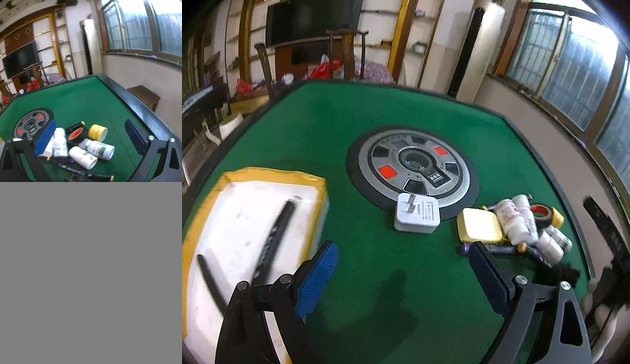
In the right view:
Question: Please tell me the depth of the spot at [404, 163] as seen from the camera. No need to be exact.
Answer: Around 28 centimetres.

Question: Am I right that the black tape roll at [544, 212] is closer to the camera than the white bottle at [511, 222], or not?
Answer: No.

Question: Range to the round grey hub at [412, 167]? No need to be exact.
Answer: About 28 centimetres from the camera.

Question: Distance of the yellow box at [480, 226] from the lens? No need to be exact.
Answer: Estimated at 20 centimetres.

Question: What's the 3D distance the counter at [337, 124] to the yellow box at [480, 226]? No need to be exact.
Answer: Estimated: 32 centimetres.

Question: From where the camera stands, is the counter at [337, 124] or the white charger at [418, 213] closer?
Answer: The white charger sits closer.

